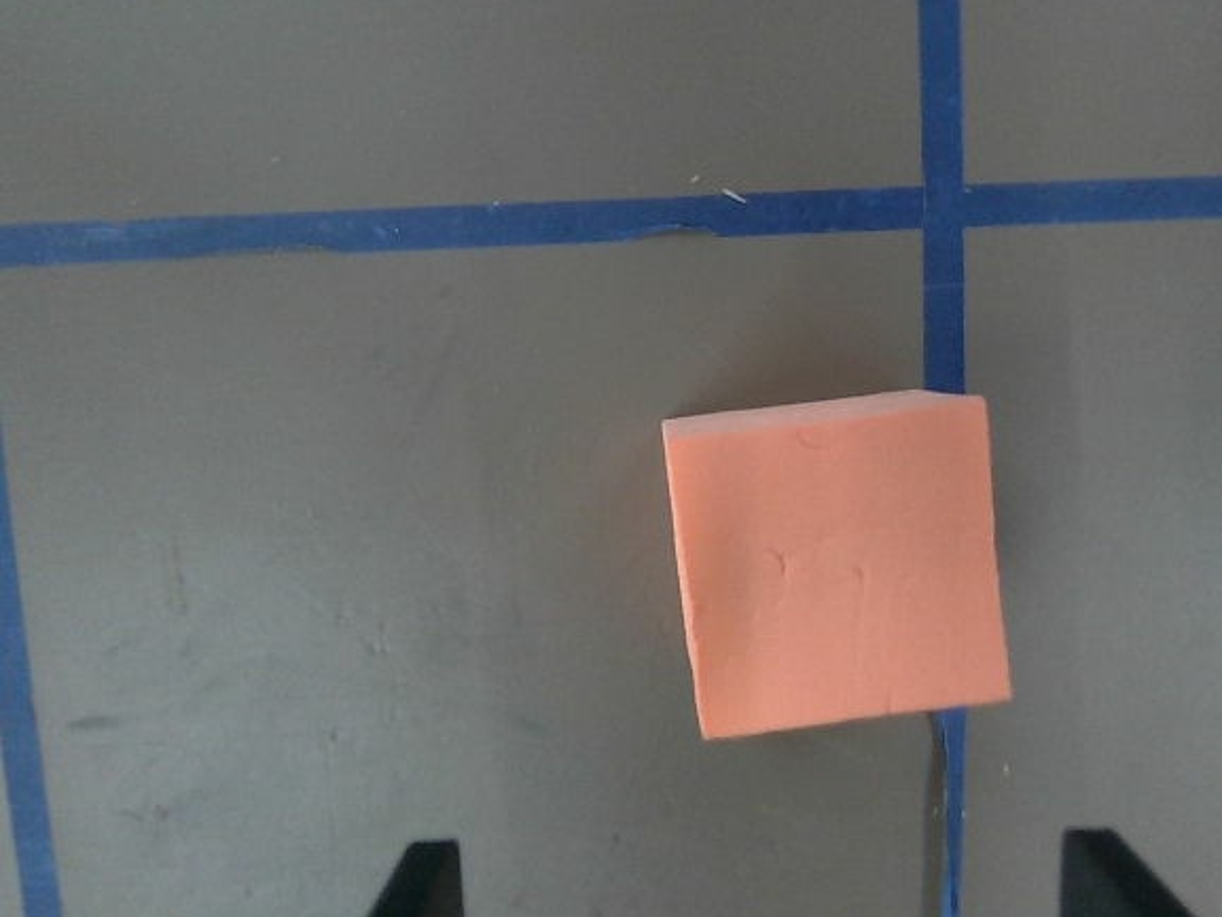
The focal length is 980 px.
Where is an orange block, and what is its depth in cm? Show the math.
Pixel: (831, 519)
Endpoints: (681, 580), (993, 543)
Size in pixels = sqrt((993 - 681)**2 + (580 - 543)**2) = 314 px
True size ~ 5.9 cm
Distance from the camera = focal length * true size / size in pixels = 980 * 5.9 / 314 = 18.4 cm
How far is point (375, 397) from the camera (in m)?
0.238
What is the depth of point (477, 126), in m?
0.230
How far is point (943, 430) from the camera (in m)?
0.182
